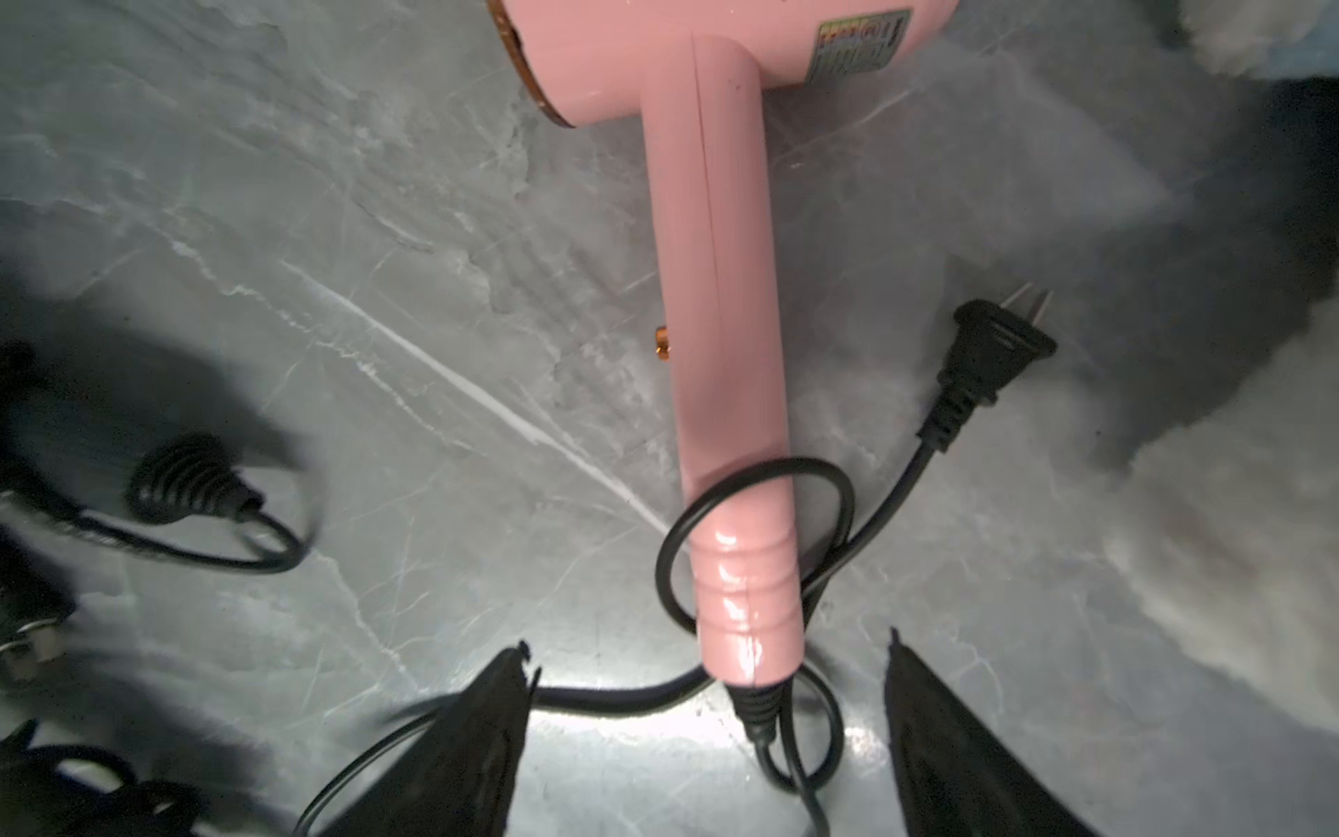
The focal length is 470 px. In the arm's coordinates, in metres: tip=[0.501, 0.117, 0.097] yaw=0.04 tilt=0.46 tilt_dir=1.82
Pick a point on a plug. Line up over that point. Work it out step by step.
Plug: pixel (992, 347)
Spot straight below the gripper: (707, 592)
Error right in the picture: about 0.086 m
Error up in the picture: about 0.068 m
Picture right, in the arm's axes = (cos(yaw), sin(yaw)) = (cos(0.04), sin(0.04)) = (0.999, 0.040)
Picture up, in the arm's axes = (-sin(yaw), cos(yaw)) = (-0.040, 0.999)
Move = error right * picture right + error up * picture up = 0.086 * (0.999, 0.040) + 0.068 * (-0.040, 0.999) = (0.083, 0.071) m
Target = tip + move = (0.501, 0.117) + (0.083, 0.071) = (0.584, 0.188) m
Length of the move = sqrt(0.083^2 + 0.071^2) = 0.109 m
Lined up already (within 0.02 m)? 0.109 >= 0.02, so no
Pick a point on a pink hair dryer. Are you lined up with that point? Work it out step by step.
Pink hair dryer: pixel (723, 326)
Spot straight below the gripper: (707, 592)
Error right in the picture: about 0.005 m
Error up in the picture: about 0.071 m
Picture right, in the arm's axes = (cos(yaw), sin(yaw)) = (cos(0.04), sin(0.04)) = (0.999, 0.040)
Picture up, in the arm's axes = (-sin(yaw), cos(yaw)) = (-0.040, 0.999)
Move = error right * picture right + error up * picture up = 0.005 * (0.999, 0.040) + 0.071 * (-0.040, 0.999) = (0.002, 0.071) m
Target = tip + move = (0.501, 0.117) + (0.002, 0.071) = (0.503, 0.188) m
Length of the move = sqrt(0.002^2 + 0.071^2) = 0.071 m
Lined up (within 0.02 m)? 0.071 >= 0.02, so no
